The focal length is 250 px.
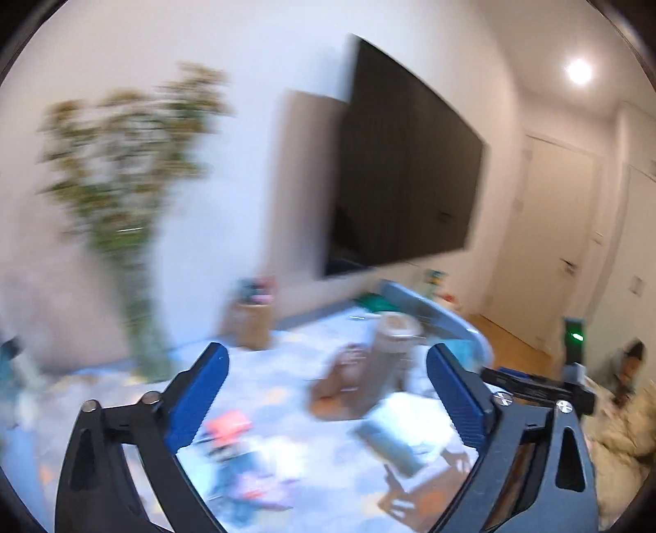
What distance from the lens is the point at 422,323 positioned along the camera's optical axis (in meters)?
0.633

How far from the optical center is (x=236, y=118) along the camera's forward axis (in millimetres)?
381

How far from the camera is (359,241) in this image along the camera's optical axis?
1.902ft

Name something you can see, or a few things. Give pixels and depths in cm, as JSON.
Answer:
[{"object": "tan mug", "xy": [369, 373], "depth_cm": 37.5}, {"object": "pen cup", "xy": [250, 324], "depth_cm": 50.0}, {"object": "dark screen", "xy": [406, 172], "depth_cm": 60.0}, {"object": "cluttered table", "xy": [287, 381], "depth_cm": 45.9}]

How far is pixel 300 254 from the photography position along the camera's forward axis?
0.616 meters

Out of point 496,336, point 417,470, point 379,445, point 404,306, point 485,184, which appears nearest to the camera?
point 417,470

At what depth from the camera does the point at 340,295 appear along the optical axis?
2.566ft

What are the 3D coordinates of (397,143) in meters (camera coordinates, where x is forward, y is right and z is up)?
(0.538, 0.177, 0.316)

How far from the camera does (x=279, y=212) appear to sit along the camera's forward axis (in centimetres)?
52.9

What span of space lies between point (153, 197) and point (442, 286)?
142.8cm

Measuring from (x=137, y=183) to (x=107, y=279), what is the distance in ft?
0.640

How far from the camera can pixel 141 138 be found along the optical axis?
252mm

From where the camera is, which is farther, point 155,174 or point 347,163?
point 347,163

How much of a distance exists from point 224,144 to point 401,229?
49.8 cm

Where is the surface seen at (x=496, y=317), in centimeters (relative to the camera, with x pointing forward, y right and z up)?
(232.3, 192.2, -49.1)

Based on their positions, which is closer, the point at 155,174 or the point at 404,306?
the point at 155,174

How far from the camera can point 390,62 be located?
0.425 meters

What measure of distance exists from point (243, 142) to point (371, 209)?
31.8cm
